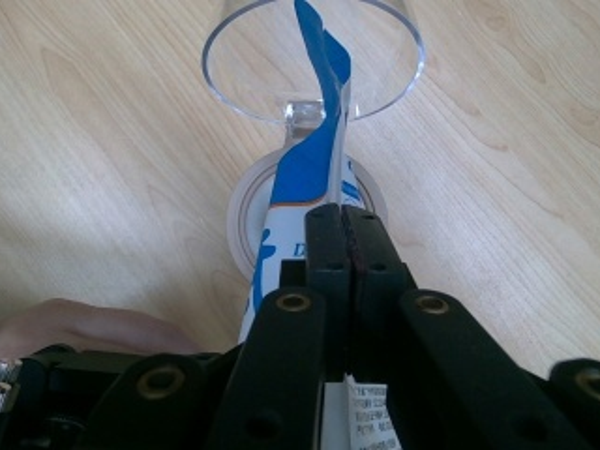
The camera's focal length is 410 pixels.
How long would a straight line from pixel (480, 49) to pixel (413, 195) be, in centimeters? Round it.
Somewhere around 12 centimetres.
Tell me the distance between pixel (445, 55) and pixel (591, 126). (in centimeters) Round it.
12 centimetres or so.
If you measured straight from pixel (218, 321) to pixel (527, 255) with a ruler, what would you get, in centimeters? Round it.
Approximately 23 centimetres.
